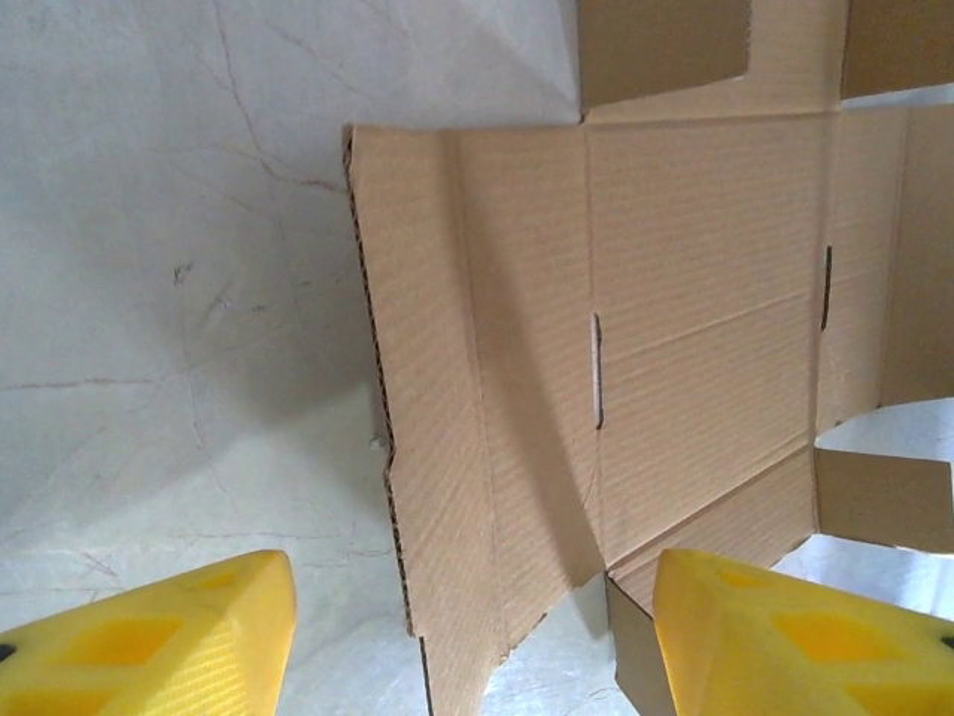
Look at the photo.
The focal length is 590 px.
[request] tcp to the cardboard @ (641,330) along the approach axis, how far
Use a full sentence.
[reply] The approach depth from the fingertips to the cardboard @ (641,330) is about 113 millimeters.
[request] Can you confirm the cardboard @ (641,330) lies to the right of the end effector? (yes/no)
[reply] Yes.
